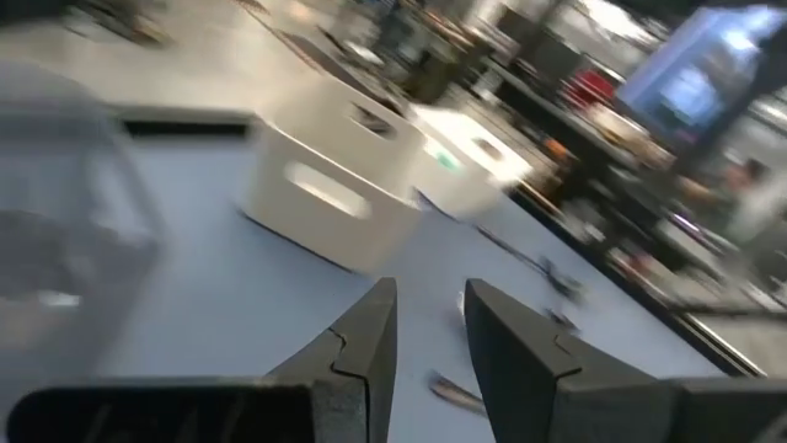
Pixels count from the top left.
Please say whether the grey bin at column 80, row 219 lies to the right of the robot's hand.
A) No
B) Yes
A
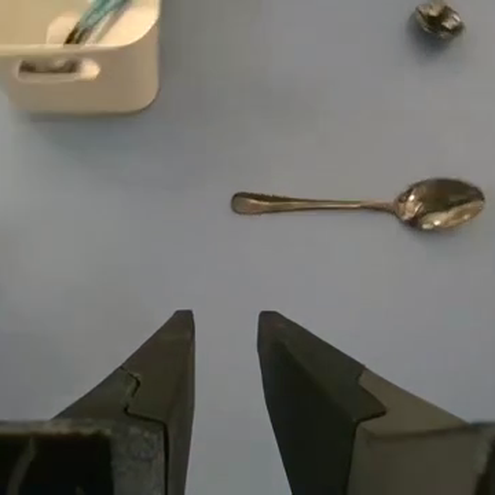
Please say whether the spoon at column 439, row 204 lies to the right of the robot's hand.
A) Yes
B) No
A
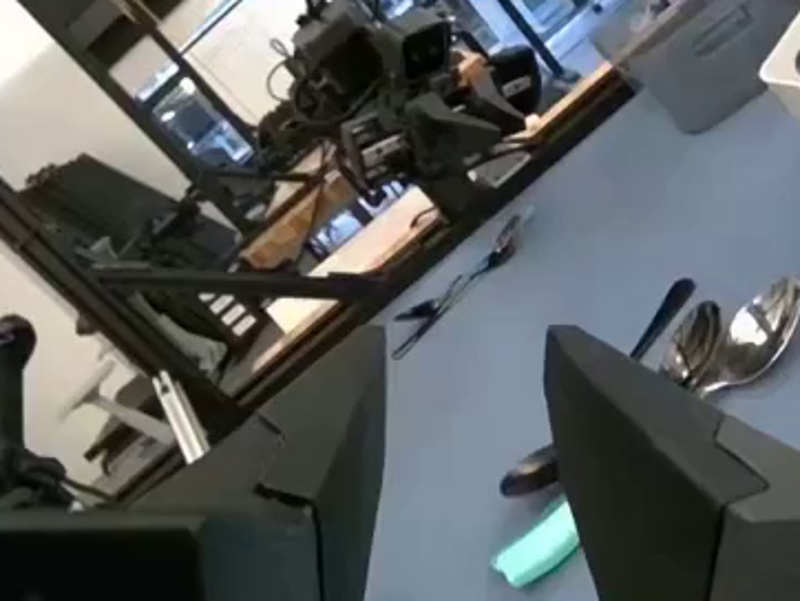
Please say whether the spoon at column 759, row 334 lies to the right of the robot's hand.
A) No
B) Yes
B
